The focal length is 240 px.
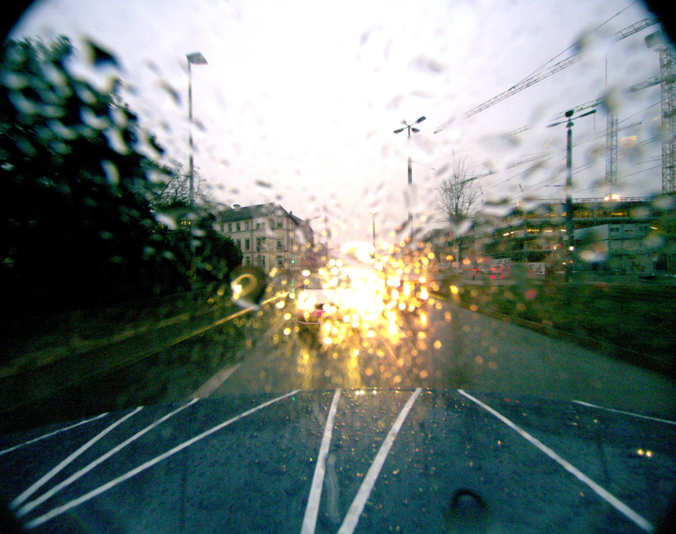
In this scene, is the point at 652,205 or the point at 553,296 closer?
the point at 553,296

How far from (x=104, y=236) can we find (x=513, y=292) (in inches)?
654

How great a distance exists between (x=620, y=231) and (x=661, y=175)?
17.7 meters

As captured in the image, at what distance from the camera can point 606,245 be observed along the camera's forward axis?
4265cm

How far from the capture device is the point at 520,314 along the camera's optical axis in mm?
6928

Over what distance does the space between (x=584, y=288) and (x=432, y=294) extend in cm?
966

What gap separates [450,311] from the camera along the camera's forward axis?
27.8 ft

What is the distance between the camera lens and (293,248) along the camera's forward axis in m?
51.0

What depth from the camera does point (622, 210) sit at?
63223mm

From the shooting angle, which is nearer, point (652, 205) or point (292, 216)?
point (292, 216)

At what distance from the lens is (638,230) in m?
42.4

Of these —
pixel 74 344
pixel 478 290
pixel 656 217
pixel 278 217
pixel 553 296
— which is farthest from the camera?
pixel 656 217

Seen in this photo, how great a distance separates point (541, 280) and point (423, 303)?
674 inches

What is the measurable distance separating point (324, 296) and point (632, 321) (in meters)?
8.07

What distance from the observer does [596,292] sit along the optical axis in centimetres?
1199

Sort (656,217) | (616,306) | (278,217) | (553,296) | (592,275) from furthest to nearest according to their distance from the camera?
(656,217), (278,217), (592,275), (553,296), (616,306)

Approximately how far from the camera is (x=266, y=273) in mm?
47652

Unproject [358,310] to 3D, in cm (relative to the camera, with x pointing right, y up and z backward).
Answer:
(53, -111, -642)

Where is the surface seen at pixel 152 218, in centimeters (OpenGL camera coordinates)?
(-567, 154, -720)

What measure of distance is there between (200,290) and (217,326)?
349cm

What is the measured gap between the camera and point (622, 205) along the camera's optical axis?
5664cm

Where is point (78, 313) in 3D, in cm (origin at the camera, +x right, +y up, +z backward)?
(-641, -108, -584)
